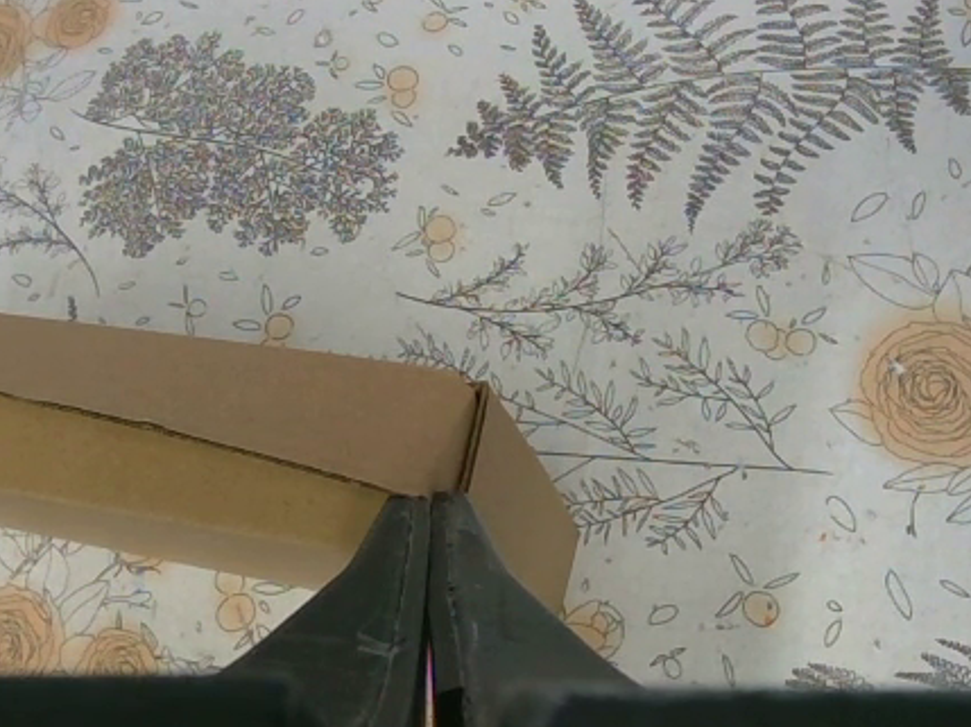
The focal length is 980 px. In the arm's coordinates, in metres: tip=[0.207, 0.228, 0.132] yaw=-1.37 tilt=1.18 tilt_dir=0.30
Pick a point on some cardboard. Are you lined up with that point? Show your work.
Cardboard: at (218, 454)
Going straight down, the gripper lands at: (553, 596)
Error right in the image ~ -0.036 m
Error up in the image ~ 0.011 m
Image right, in the arm's axes = (cos(yaw), sin(yaw)) = (cos(-1.37), sin(-1.37)) = (0.199, -0.980)
Image up, in the arm's axes = (-sin(yaw), cos(yaw)) = (0.980, 0.199)
Move = error right * image right + error up * image up = -0.036 * (0.199, -0.980) + 0.011 * (0.980, 0.199) = (0.004, 0.037) m
Goal = tip + move = (0.207, 0.228) + (0.004, 0.037) = (0.211, 0.265) m
Distance to move = sqrt(0.004**2 + 0.037**2) = 0.037 m
Lined up (within 0.02 m)? 0.037 >= 0.02, so no
